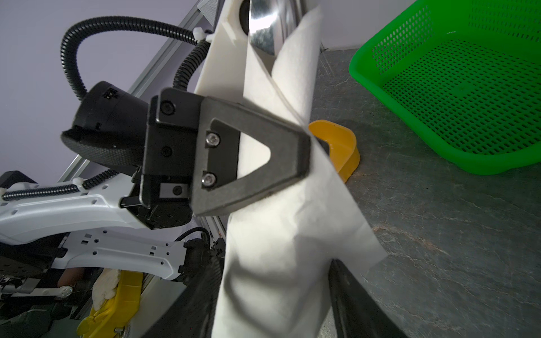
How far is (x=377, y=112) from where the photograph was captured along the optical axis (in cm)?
46.2

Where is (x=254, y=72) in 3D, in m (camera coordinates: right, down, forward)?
(-0.010, -0.042, 0.095)

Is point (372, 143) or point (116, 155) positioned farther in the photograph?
point (372, 143)

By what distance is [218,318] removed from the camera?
0.10 m

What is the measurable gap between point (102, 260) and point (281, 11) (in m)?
0.44

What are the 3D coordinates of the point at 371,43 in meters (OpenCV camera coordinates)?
(0.229, -0.261, 0.446)

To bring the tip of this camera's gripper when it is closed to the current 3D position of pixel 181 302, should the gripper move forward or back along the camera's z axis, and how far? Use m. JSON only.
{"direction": "back", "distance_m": 0.024}

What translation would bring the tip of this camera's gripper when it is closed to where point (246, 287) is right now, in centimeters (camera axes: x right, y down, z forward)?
(-1.1, 0.2, -0.9)

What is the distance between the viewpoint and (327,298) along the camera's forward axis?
3.37 inches

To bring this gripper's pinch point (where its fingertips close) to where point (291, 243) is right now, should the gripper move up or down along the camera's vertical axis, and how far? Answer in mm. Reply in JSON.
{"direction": "up", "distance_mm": 21}

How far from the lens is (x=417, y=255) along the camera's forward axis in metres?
0.29

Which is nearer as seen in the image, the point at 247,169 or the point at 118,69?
the point at 247,169

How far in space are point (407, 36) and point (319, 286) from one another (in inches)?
22.25

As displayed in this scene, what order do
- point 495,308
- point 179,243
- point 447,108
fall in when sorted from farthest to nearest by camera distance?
1. point 179,243
2. point 447,108
3. point 495,308

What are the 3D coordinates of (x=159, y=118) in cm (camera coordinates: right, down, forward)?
(-6.3, -2.3, 10.5)

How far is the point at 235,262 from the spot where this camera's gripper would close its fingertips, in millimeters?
18

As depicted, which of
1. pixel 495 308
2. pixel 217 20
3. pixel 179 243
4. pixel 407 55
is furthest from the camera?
pixel 407 55

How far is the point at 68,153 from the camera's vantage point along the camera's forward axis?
19.76 inches

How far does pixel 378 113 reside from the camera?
0.46 metres

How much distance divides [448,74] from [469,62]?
0.04m

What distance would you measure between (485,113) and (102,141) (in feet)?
1.73

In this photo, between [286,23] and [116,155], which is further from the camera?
[116,155]

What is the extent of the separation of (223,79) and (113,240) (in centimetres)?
37.6

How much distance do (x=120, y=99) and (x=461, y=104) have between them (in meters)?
0.52

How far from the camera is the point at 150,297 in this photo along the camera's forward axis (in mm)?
669

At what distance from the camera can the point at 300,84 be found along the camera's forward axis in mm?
76

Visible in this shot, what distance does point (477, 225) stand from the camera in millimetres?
268
